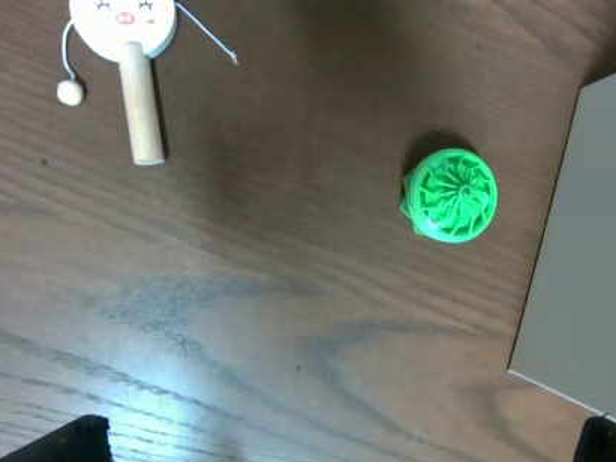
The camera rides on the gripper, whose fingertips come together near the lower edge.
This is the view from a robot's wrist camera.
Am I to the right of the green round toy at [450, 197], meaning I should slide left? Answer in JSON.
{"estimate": false}
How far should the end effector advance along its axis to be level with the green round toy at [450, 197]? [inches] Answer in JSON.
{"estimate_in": 7.2}
